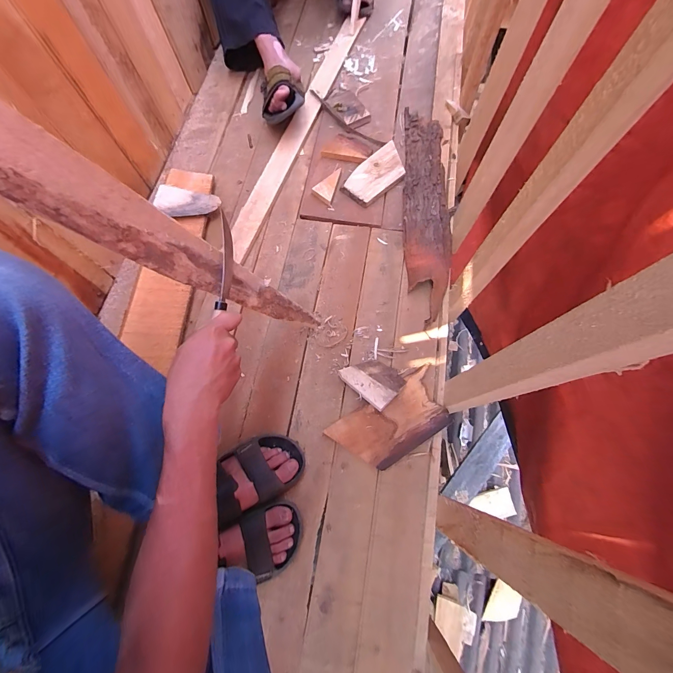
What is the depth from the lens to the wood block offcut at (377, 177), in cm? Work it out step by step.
Opposite edges: (349, 196), (399, 155)
Physical size parallel to the image plane ≈ 15.7 cm
Apparent size = sqrt((399 - 349)^2 + (196 - 155)^2) = 65 px
Focal length ≈ 320 px
Depth = focal length * physical size / apparent size = 320 * 15.7 / 65 = 77.3 cm
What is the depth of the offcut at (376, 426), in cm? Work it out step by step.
Opposite edges: (324, 435), (427, 369)
Physical size parallel to the image plane ≈ 22.9 cm
Apparent size = sqrt((427 - 324)^2 + (435 - 369)^2) = 122 px
Depth = focal length * physical size / apparent size = 320 * 22.9 / 122 = 60.1 cm
